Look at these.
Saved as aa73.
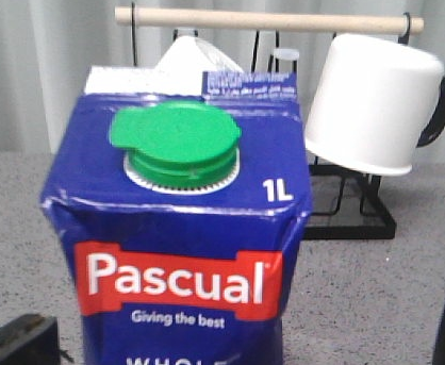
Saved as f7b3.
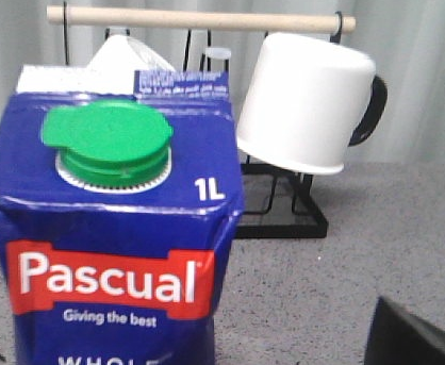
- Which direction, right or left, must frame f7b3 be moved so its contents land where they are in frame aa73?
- right
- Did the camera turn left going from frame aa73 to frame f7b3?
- no
